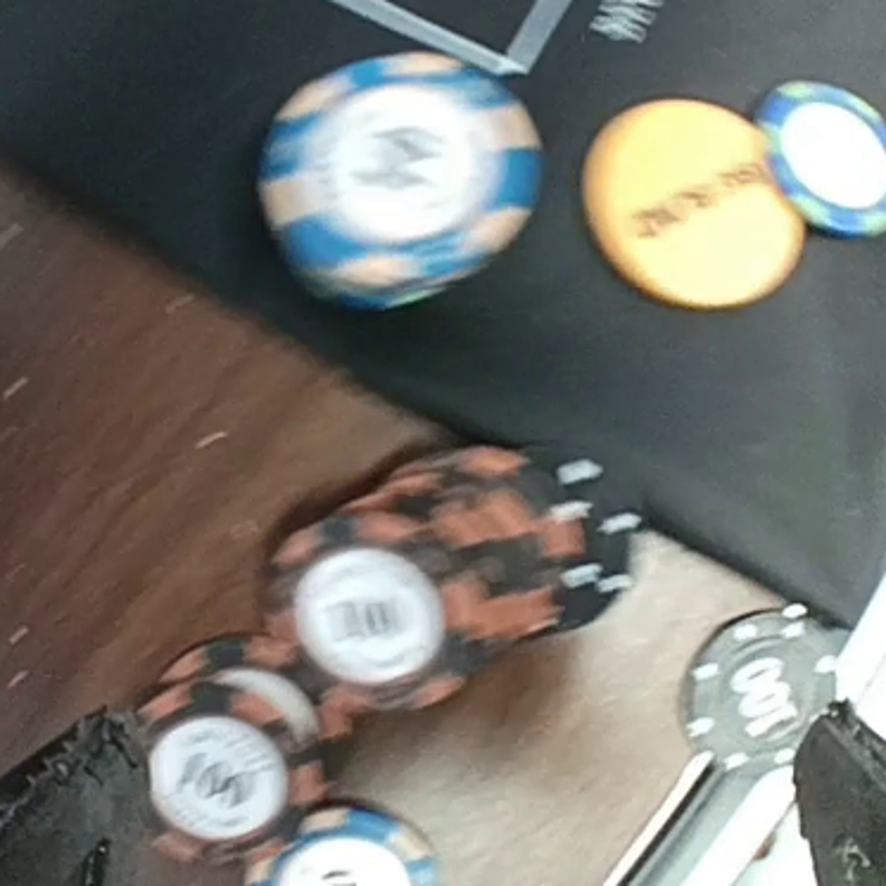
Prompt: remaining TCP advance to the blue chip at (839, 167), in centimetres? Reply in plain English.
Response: Ignoring sideways offset, the blue chip at (839, 167) is ahead of the fingertips along the gripper's pointing direction by 11.2 centimeters.

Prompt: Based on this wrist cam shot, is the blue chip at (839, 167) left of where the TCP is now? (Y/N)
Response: N.

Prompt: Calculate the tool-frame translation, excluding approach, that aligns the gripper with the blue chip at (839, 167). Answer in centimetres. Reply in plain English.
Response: To line the gripper up with the blue chip at (839, 167) in its own frame, it should move 8.5 centimeters to the right and 5.6 centimeters up.

